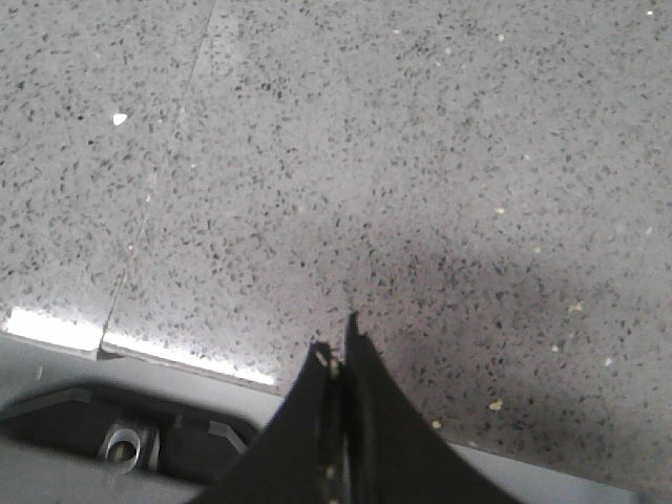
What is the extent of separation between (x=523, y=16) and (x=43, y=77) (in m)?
0.191

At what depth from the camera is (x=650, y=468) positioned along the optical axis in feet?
0.608

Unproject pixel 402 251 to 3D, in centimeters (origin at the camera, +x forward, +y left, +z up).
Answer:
(19.5, -2.6, -0.4)

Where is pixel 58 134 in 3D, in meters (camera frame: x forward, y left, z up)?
(0.194, 0.102, 0.039)

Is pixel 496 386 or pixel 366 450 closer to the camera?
pixel 366 450

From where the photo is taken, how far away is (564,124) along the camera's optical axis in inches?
8.18

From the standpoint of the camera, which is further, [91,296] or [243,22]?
[243,22]

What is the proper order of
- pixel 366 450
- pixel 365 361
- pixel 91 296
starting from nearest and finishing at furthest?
1. pixel 366 450
2. pixel 365 361
3. pixel 91 296

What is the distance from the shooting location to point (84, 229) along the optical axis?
7.44 inches

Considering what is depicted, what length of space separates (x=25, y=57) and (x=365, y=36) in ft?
0.430

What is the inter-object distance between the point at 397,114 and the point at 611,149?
3.40 inches

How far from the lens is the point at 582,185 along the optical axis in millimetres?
204

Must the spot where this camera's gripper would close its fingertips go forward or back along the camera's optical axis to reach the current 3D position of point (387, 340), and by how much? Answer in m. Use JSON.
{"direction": "forward", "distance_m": 0.072}

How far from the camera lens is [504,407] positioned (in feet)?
0.611

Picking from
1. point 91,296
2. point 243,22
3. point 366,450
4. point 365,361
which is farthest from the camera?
point 243,22

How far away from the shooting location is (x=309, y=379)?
9.4cm

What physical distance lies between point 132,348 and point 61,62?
0.367ft

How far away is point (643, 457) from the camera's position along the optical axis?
0.186m

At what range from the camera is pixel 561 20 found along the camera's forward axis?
21.6 centimetres

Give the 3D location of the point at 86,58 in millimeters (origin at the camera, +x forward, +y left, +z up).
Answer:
(200, 94, 70)

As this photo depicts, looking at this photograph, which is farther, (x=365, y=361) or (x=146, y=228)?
(x=146, y=228)

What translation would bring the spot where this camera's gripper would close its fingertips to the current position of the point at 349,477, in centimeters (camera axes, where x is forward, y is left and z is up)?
(-0.9, 0.0, -1.7)

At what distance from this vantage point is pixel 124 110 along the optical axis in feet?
0.647

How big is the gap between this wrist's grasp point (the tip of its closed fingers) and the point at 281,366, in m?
0.072

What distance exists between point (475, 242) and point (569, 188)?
44mm

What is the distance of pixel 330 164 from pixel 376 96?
0.034 metres

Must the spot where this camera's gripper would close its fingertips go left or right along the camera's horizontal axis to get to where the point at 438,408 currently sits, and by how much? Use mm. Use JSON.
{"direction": "right", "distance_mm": 35}
